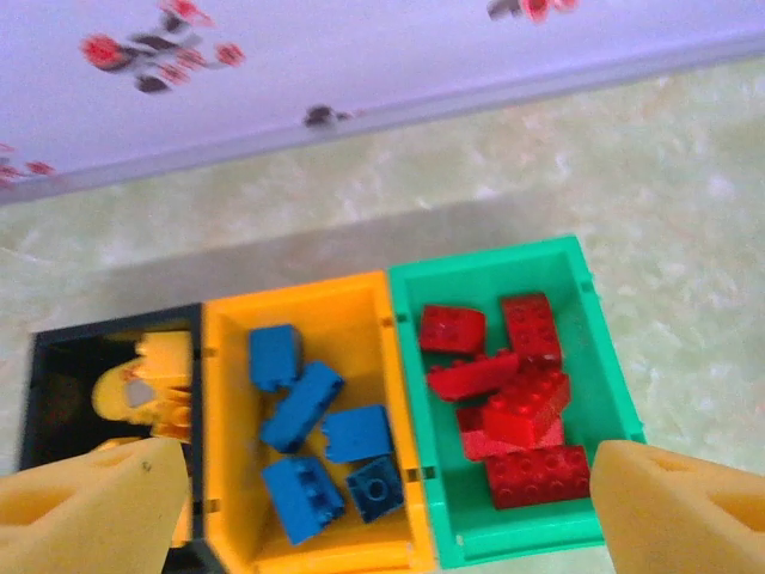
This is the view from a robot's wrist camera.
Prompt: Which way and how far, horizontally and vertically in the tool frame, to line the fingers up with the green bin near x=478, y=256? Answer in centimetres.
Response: 5.5 to the right; 5.4 down

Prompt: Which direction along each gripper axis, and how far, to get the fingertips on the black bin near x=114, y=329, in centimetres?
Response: 18.1 to the left; 10.2 down; 18.2 forward

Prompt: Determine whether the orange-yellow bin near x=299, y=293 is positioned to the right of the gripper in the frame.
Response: no

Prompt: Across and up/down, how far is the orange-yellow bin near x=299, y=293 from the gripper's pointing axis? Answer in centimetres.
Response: 5.8 to the left; 7.8 down

